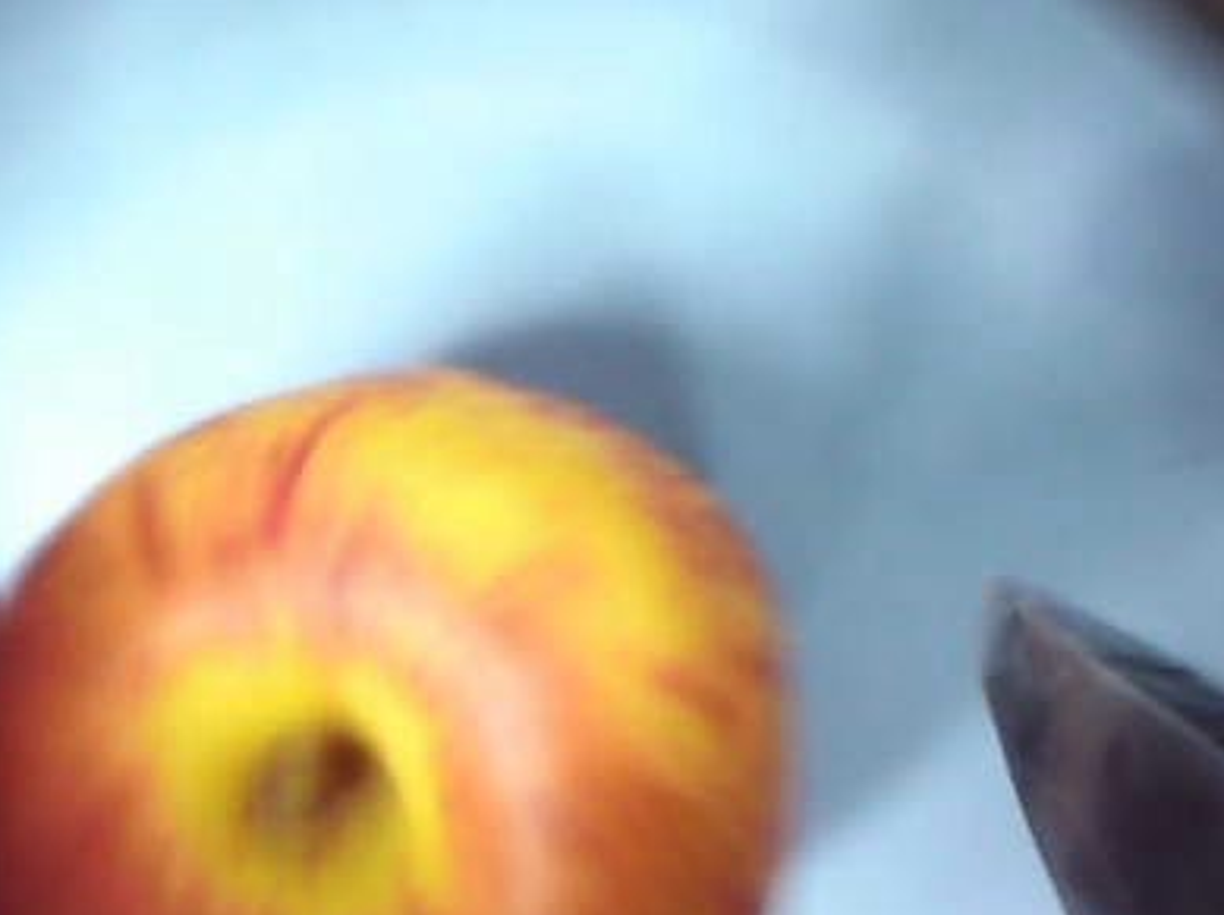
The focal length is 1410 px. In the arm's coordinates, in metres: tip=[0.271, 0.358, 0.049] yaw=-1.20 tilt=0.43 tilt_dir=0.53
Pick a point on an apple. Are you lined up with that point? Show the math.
Apple: pixel (369, 743)
Going straight down, the gripper lands at: (514, 685)
Offset right in the image ≈ -0.009 m
Offset up in the image ≈ 0.001 m
Image right, in the arm's axes = (cos(yaw), sin(yaw)) = (cos(-1.20), sin(-1.20)) = (0.362, -0.932)
Image up, in the arm's axes = (-sin(yaw), cos(yaw)) = (0.932, 0.362)
Move = offset right × image right + offset up × image up = -0.009 × (0.362, -0.932) + 0.001 × (0.932, 0.362) = (-0.002, 0.009) m
New position = tip + move = (0.271, 0.358) + (-0.002, 0.009) = (0.269, 0.367) m
Distance to move = √((-0.002)² + 0.009²) = 0.009 m
Lined up (within 0.02 m)? 0.009 < 0.02, so yes
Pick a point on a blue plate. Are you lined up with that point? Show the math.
Blue plate: pixel (734, 95)
Going straight down, the gripper lands at: (514, 685)
Offset right in the image ≈ 0.021 m
Offset up in the image ≈ 0.059 m
Image right, in the arm's axes = (cos(yaw), sin(yaw)) = (cos(-1.20), sin(-1.20)) = (0.362, -0.932)
Image up, in the arm's axes = (-sin(yaw), cos(yaw)) = (0.932, 0.362)
Move = offset right × image right + offset up × image up = 0.021 × (0.362, -0.932) + 0.059 × (0.932, 0.362) = (0.063, 0.002) m
New position = tip + move = (0.271, 0.358) + (0.063, 0.002) = (0.334, 0.360) m
Distance to move = √(0.063² + 0.002²) = 0.063 m
Lined up (within 0.02 m)? 0.063 ≥ 0.02, so no
